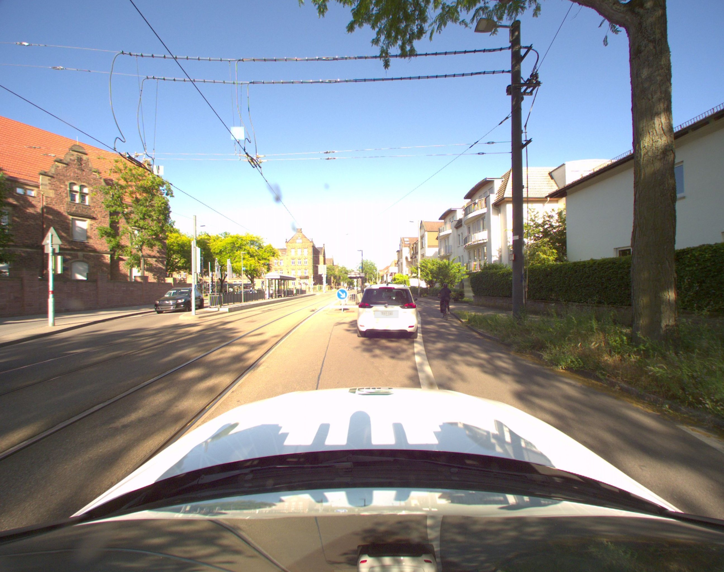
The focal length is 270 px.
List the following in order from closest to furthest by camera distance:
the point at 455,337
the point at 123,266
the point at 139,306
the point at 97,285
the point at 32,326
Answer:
the point at 455,337 < the point at 32,326 < the point at 97,285 < the point at 139,306 < the point at 123,266

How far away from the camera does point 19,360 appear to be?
6152 mm

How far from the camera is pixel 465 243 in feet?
94.2

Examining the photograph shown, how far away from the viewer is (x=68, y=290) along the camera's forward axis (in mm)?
17688

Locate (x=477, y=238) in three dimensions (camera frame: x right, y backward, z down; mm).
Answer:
(10755, -26308, -4444)

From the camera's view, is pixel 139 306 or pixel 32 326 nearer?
pixel 32 326

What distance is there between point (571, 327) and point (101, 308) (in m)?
28.0

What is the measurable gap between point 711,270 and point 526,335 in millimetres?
4861

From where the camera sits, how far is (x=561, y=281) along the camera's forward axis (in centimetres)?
1068

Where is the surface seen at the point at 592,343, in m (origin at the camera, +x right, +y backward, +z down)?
(4.23, -5.08, 1.09)

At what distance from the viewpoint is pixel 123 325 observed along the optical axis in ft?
39.1

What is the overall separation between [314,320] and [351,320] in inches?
67.8

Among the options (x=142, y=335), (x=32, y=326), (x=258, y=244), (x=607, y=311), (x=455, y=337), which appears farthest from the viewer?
(x=258, y=244)

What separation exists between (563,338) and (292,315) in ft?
41.1

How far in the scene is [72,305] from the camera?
1788 centimetres

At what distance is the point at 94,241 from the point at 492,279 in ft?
139

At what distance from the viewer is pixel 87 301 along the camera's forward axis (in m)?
19.1

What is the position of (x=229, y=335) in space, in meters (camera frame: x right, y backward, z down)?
(-4.59, -9.02, 1.66)

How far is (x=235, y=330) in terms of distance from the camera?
9919mm

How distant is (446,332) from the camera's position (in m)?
9.23

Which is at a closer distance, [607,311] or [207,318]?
[607,311]

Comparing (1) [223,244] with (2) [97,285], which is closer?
(2) [97,285]

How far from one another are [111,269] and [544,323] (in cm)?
4465
